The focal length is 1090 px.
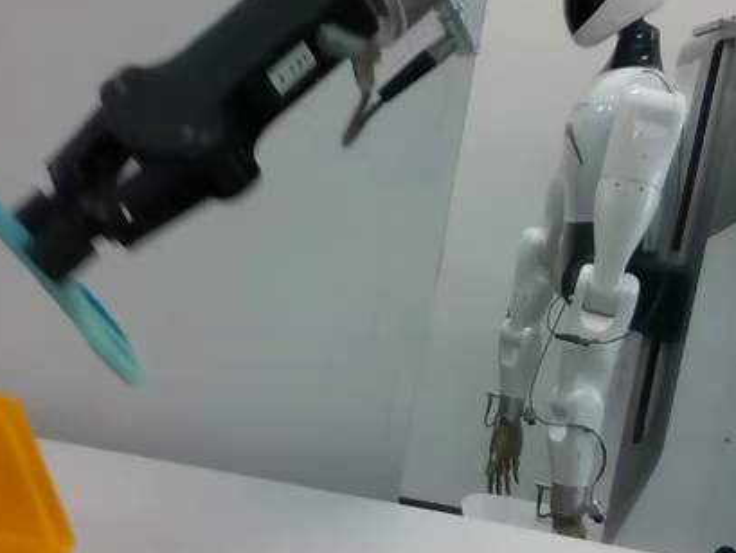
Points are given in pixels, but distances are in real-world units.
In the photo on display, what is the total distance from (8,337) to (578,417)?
3.955ft

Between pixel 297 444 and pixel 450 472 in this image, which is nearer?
pixel 297 444

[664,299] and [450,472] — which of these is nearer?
[664,299]

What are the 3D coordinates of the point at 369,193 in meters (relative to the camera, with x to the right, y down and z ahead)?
(0.001, -0.061, 0.806)

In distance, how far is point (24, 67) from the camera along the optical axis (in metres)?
0.802

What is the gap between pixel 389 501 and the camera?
839 millimetres

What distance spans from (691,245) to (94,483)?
1.469 meters

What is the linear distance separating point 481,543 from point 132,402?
0.933 ft

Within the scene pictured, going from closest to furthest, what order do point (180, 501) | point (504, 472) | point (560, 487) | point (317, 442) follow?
point (180, 501) < point (317, 442) < point (560, 487) < point (504, 472)

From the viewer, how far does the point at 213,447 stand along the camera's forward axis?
0.834 meters

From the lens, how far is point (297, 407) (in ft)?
2.719

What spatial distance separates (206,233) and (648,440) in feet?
4.610

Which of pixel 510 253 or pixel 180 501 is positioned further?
pixel 510 253

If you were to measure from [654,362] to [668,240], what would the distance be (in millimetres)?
222

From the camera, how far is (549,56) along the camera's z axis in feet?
8.400

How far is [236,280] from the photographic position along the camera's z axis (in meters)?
0.817

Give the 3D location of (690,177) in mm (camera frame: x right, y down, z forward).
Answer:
(569, -176, 1994)

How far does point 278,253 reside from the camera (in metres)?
0.814

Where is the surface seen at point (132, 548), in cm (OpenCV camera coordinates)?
(-13.8, 16.0, 63.7)

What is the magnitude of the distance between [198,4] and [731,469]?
5.111 feet

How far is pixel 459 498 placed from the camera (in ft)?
8.792

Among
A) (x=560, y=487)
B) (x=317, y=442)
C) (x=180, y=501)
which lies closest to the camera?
(x=180, y=501)

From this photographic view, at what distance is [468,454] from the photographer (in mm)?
2656
